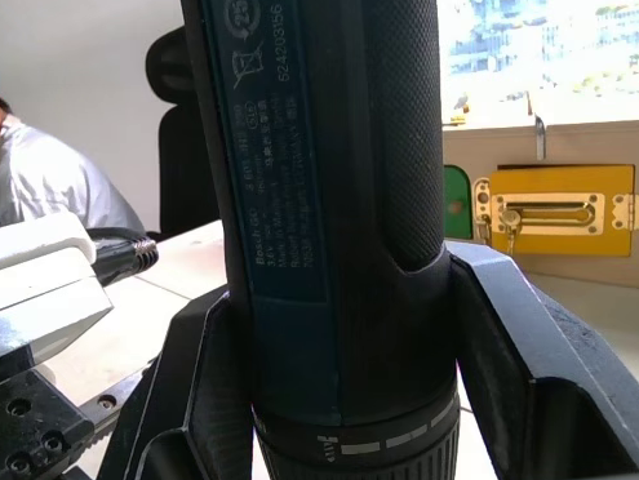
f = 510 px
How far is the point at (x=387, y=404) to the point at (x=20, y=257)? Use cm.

Best guess: 9.3 cm.

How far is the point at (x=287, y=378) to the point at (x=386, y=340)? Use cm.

Best guess: 1.7 cm.

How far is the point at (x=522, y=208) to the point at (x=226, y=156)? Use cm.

Best guess: 37.8 cm.

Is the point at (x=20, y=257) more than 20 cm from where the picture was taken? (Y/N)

N

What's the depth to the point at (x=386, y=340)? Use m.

The camera is 0.074 m from the point at (x=386, y=340).

